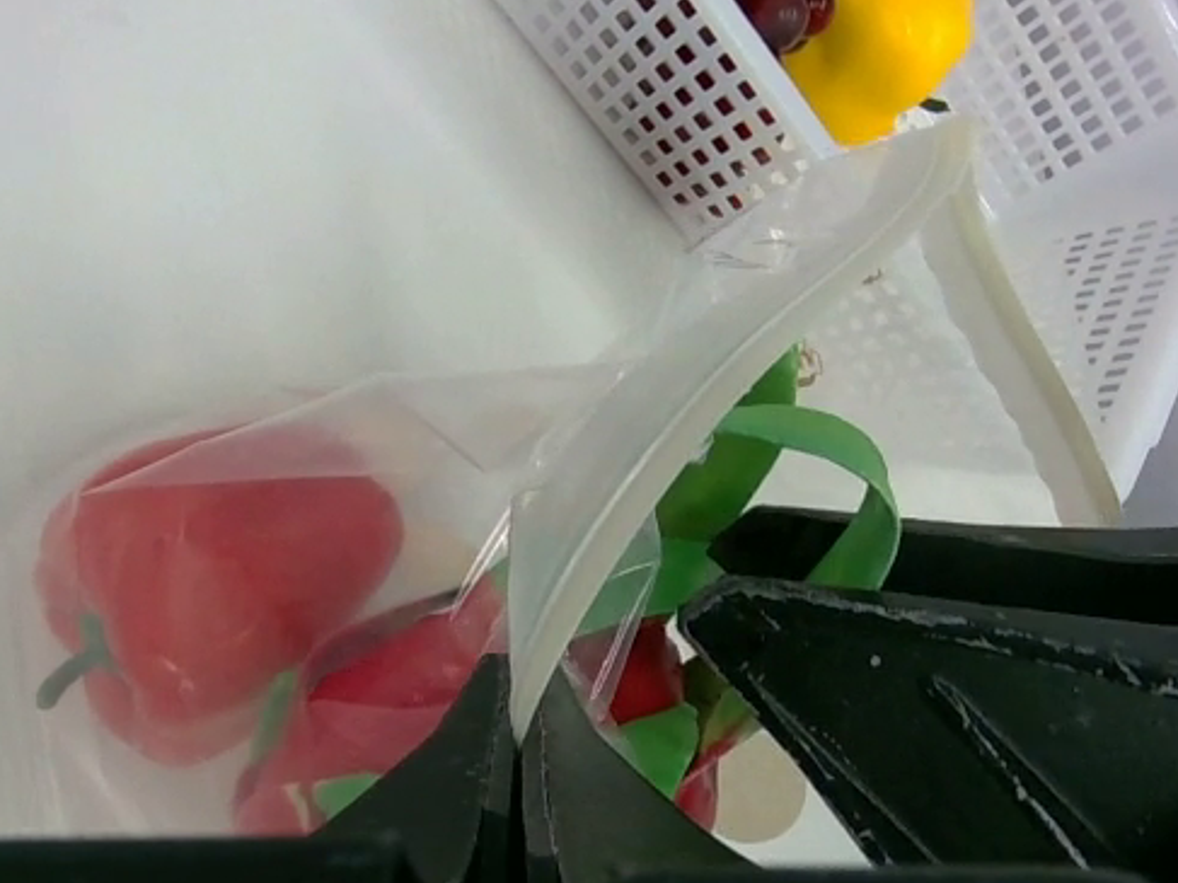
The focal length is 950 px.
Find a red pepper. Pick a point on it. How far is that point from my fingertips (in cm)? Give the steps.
Where the fingertips would meet: at (519, 679), depth ≈ 14.9 cm
Red pepper: at (192, 581), depth ≈ 26.2 cm
Ahead = object depth - fingertip depth = 26.2 - 14.9 = 11.3 cm
Right of the fingertips ≈ -9.0 cm
Down from the fingertips ≈ -1.3 cm
Total distance = √(ahead² + right² + down²) = √(11.3² + (-9.0)² + (-1.3)²) = 14.5 cm
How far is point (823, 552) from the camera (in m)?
0.162
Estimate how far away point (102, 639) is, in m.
0.267
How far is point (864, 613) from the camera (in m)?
0.135
